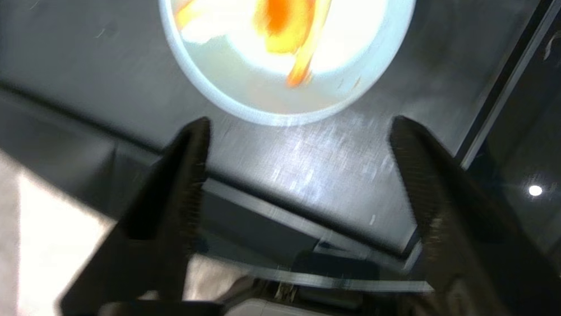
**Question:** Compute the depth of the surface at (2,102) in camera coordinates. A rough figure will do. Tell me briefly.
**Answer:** 297 millimeters or so.

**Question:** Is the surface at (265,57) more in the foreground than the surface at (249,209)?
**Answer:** yes

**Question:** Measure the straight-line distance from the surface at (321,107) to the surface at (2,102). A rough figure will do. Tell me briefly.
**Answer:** Best guess: 281 millimeters.

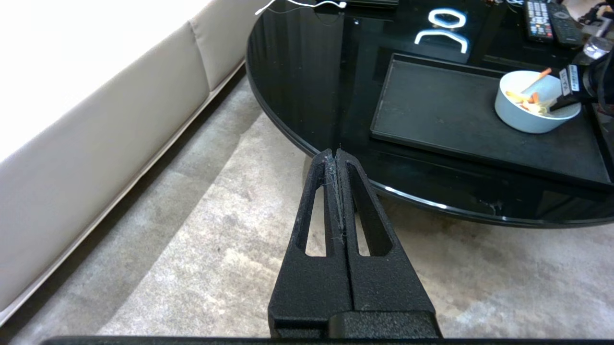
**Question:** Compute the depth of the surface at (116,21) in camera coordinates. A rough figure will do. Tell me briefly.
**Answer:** 826 millimeters or so.

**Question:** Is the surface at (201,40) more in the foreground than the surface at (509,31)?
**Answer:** no

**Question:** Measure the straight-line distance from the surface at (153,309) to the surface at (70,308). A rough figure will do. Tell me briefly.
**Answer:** Best guess: 207 millimeters.

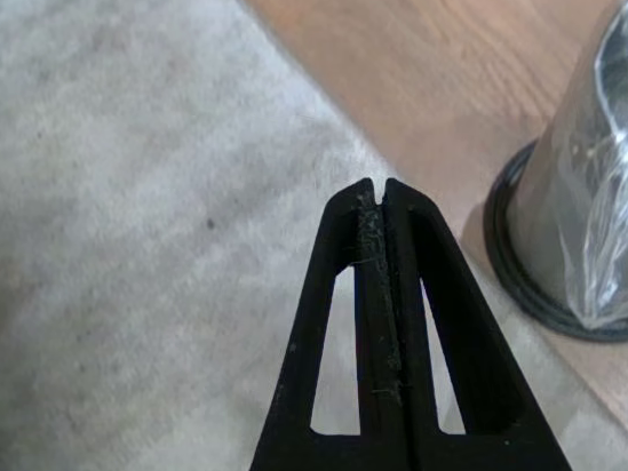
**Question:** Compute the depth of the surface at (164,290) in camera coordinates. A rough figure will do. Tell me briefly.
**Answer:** 758 millimeters or so.

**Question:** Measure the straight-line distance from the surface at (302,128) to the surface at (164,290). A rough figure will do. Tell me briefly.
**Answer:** Best guess: 233 millimeters.

